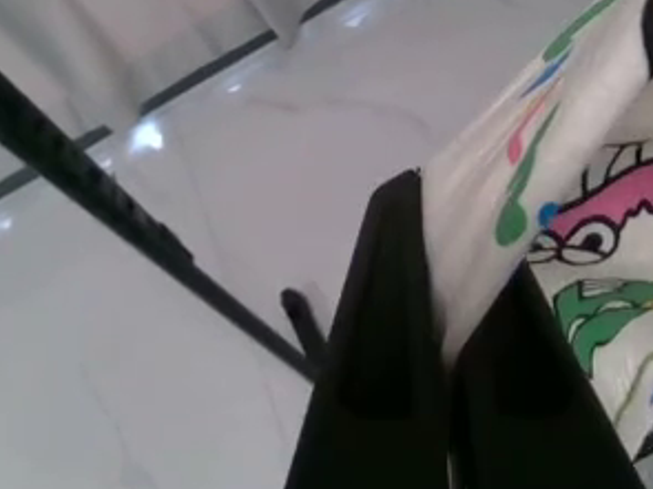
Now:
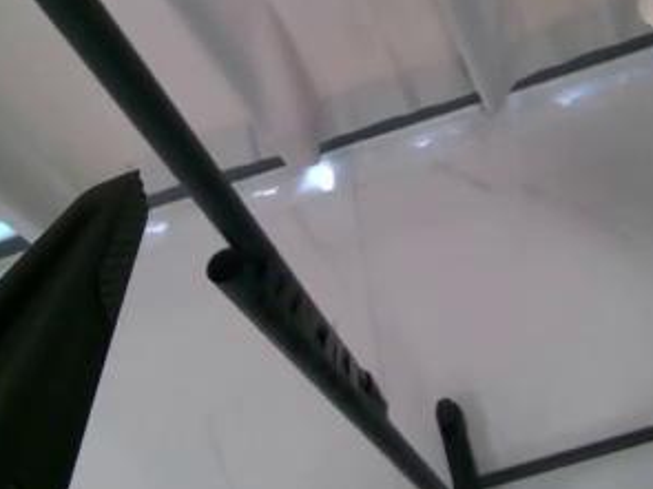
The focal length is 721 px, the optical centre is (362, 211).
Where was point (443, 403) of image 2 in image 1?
[286, 293]
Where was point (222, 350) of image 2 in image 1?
[86, 310]
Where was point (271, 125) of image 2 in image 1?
[88, 95]
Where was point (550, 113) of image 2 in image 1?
[340, 35]
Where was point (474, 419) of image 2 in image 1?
[317, 301]
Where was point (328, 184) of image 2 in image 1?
[157, 142]
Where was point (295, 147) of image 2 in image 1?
[116, 112]
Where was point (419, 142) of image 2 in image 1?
[231, 86]
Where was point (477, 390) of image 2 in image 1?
[315, 280]
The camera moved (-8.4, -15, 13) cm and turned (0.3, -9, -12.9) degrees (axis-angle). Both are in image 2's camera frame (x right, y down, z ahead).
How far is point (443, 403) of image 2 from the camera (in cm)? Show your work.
Match in image 1: (286, 293)
Lens distortion: small
Without the rotation = (286, 293) rotated by (-0.3, 9, 12.9) degrees = (382, 290)
Disparity in y = 290 − 403 = -113 px
Pixels from centre = 290 − 211 = 79 px
Depth = (focal length × move down − pixels from centre × move ahead) / disparity = (721 × (-15) − 79 × 13) / (-113) = (-10815 − 1027) / (-113) = -11842 / (-113) = 104.8 cm
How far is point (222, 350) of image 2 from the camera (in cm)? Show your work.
Match in image 1: (86, 310)
Lens distortion: small
Without the rotation = (86, 310) rotated by (-0.3, 9, 12.9) degrees = (194, 260)
Disparity in y = 260 − 350 = -90 px
Pixels from centre = 260 − 211 = 49 px
Depth = (focal length × move down − pixels from centre × move ahead) / disparity = (721 × (-15) − 49 × 13) / (-90) = (-10815 − 637) / (-90) = -11452 / (-90) = 127.2 cm
